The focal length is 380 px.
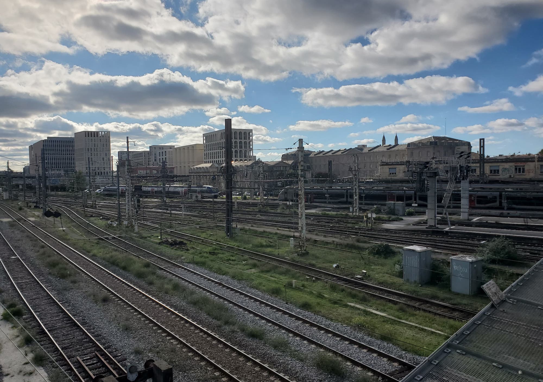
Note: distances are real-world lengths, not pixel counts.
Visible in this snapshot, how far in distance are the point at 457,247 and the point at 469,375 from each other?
17.4m

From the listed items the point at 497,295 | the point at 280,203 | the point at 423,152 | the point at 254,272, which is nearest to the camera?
the point at 497,295

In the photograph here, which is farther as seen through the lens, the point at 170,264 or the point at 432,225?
the point at 432,225

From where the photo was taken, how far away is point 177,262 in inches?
728

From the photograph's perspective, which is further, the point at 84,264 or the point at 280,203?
the point at 280,203

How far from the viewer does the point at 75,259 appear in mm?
19734

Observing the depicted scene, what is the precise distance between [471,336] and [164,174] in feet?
123

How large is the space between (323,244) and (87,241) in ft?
50.9

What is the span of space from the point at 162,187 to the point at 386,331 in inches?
2058

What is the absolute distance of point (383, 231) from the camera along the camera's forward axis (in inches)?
1045

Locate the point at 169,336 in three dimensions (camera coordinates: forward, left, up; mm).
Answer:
(9898, 2662, -3799)

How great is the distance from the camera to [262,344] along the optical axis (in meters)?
9.30

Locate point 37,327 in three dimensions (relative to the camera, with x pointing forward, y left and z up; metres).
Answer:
(10.73, 6.64, -3.88)

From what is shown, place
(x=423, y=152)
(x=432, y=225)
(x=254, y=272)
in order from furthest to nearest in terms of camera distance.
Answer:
1. (x=423, y=152)
2. (x=432, y=225)
3. (x=254, y=272)

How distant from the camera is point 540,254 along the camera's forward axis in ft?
58.3

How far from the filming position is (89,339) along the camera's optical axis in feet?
32.3

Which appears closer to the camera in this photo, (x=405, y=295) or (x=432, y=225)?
(x=405, y=295)

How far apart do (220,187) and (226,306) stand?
172ft

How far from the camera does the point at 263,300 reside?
40.6 feet

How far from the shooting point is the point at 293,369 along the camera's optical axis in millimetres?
8047

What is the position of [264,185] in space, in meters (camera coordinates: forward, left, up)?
(66.12, 1.31, 0.93)

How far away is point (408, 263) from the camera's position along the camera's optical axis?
47.1 feet

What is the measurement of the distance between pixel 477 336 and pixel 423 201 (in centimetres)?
4015
